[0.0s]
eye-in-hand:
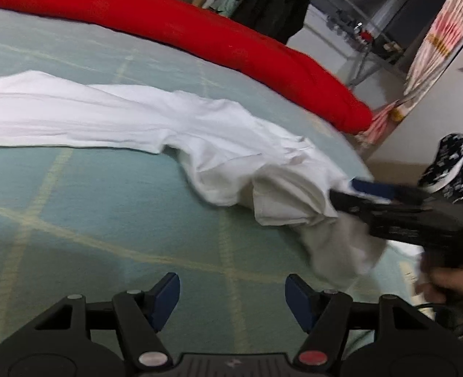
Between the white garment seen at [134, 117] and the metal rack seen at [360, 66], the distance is 2523 mm.
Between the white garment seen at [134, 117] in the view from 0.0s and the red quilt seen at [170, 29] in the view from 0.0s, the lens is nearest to the white garment.
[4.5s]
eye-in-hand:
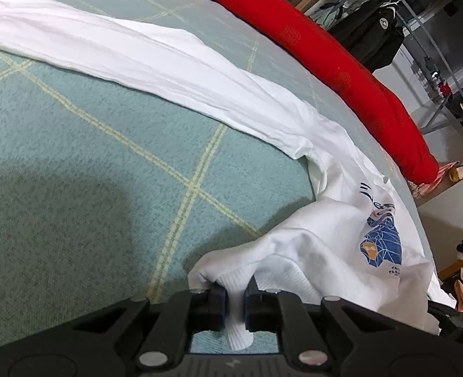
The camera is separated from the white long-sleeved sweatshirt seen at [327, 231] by 210 mm.
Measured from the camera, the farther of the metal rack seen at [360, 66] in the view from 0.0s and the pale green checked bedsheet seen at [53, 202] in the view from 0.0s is the metal rack.
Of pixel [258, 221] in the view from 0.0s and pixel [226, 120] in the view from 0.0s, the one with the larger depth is pixel [226, 120] in the view from 0.0s.
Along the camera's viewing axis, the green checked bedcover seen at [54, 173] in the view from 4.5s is 117 mm out.
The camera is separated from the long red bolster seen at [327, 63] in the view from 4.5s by 634 mm.
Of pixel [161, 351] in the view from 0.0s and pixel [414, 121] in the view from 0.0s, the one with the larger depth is pixel [414, 121] in the view from 0.0s.
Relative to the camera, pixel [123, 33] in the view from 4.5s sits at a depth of 205 mm.
